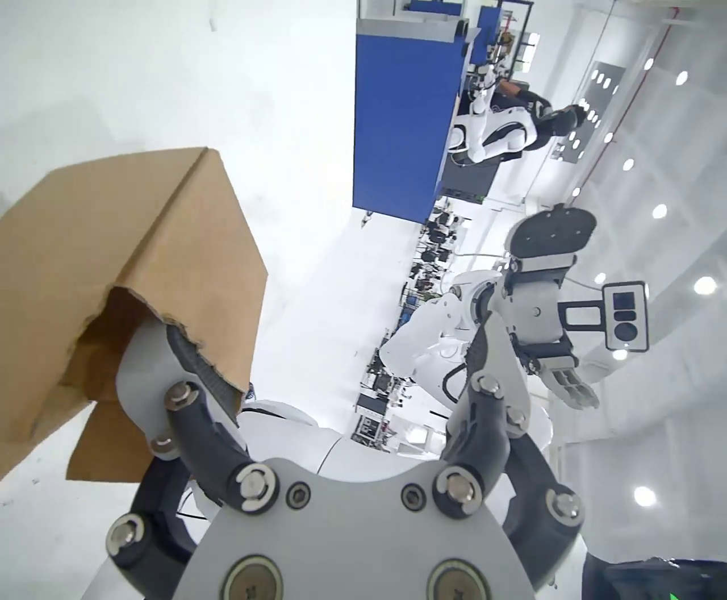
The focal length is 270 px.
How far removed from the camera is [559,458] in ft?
20.493

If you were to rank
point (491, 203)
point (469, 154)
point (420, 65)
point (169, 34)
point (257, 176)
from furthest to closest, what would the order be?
point (491, 203), point (469, 154), point (420, 65), point (257, 176), point (169, 34)

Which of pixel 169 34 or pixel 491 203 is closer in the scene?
pixel 169 34

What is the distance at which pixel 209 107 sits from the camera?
0.744ft

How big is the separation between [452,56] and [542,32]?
7.955m

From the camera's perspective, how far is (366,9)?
160.1 cm

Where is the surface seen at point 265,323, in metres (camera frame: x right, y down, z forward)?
(-0.142, 0.025, 0.438)

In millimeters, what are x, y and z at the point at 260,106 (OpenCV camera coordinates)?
(-99, -214, 279)

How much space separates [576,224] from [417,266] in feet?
22.722

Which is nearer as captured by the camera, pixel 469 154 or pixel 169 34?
pixel 169 34

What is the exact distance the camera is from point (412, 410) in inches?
263.04

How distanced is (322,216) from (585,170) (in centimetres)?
957.1

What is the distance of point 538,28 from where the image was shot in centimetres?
523.9

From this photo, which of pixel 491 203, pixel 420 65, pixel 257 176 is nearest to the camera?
pixel 257 176

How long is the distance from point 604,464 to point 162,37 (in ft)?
30.702

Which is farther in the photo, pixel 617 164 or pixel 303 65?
pixel 617 164

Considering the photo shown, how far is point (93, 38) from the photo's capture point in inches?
5.37

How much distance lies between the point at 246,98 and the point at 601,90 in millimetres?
9354

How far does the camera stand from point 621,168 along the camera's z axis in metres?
6.010

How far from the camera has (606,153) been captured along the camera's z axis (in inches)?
251.26

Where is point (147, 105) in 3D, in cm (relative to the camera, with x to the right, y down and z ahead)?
(-14.8, -14.5, 18.2)

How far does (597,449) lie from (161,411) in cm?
938.4

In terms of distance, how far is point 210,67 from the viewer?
0.214 m
